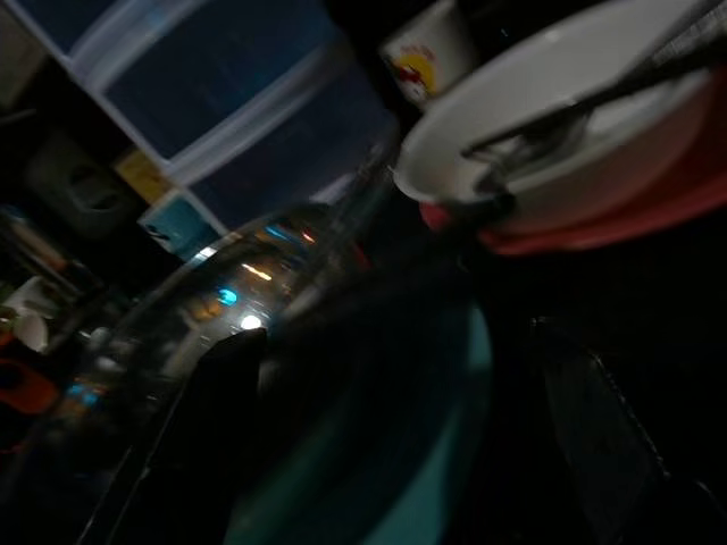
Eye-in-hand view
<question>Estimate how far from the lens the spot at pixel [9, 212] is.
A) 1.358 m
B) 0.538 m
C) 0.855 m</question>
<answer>B</answer>
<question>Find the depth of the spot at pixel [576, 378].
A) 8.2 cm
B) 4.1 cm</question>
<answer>A</answer>
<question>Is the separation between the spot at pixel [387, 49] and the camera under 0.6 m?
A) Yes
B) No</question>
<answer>A</answer>
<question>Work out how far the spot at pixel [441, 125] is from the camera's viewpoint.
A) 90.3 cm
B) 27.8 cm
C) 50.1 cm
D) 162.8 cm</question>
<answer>B</answer>
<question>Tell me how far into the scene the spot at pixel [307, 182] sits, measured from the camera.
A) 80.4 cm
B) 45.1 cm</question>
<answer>B</answer>
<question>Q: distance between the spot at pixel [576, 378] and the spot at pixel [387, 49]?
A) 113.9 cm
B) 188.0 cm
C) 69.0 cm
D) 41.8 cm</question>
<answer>D</answer>
